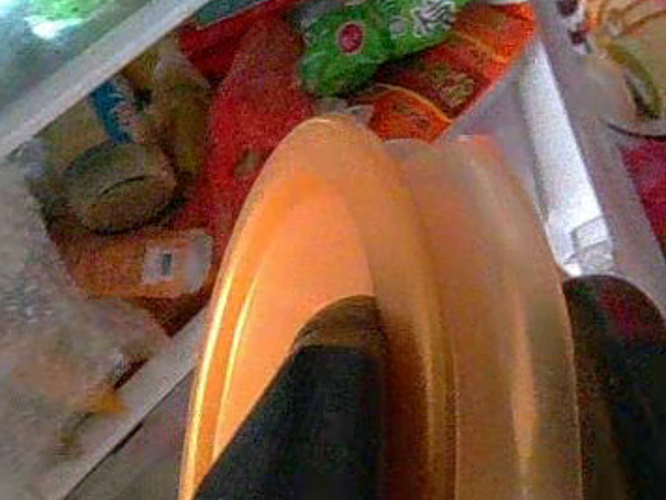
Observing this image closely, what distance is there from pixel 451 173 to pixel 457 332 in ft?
0.088

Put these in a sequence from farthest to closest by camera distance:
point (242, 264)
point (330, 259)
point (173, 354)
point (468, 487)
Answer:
1. point (173, 354)
2. point (242, 264)
3. point (330, 259)
4. point (468, 487)

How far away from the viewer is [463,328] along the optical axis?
8.0cm

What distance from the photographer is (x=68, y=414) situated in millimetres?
363

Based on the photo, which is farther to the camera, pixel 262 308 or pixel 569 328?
pixel 262 308

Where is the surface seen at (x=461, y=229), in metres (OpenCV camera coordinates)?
(0.015, -0.002, 0.089)

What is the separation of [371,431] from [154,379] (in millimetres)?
355

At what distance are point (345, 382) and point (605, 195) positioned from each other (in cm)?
60.6

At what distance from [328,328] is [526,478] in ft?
0.090

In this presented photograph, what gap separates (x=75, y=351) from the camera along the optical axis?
0.353 m

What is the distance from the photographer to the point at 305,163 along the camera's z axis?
14.1cm

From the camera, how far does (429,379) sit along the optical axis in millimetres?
76

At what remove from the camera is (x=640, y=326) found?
0.256 feet

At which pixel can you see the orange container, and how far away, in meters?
(489, 377), 0.076 meters

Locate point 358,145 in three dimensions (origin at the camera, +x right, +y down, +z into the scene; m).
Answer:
(0.004, -0.015, 0.111)

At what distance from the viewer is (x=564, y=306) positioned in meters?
0.082

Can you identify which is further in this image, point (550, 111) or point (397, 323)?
point (550, 111)

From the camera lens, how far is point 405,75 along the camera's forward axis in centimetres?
55.6
